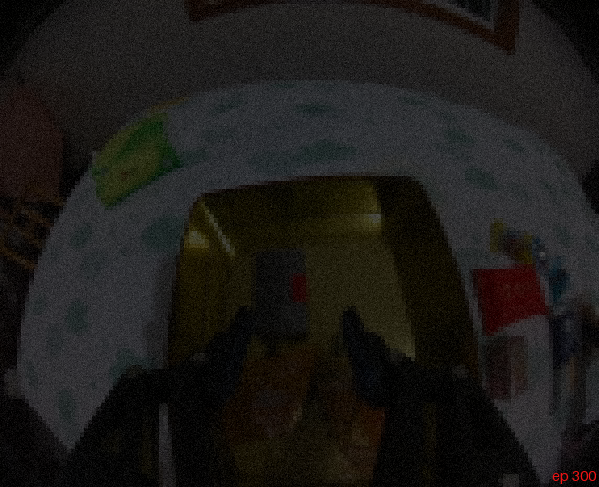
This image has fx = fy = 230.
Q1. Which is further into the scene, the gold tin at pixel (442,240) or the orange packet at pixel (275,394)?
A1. the gold tin

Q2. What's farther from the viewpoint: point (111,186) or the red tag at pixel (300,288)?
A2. point (111,186)

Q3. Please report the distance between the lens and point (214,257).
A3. 184 millimeters

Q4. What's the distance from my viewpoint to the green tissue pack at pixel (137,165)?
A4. 220 millimeters

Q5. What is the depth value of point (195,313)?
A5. 146 millimeters

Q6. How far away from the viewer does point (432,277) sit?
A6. 150 millimeters

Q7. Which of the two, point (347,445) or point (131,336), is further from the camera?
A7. point (131,336)

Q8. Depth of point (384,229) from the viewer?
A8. 191 millimeters

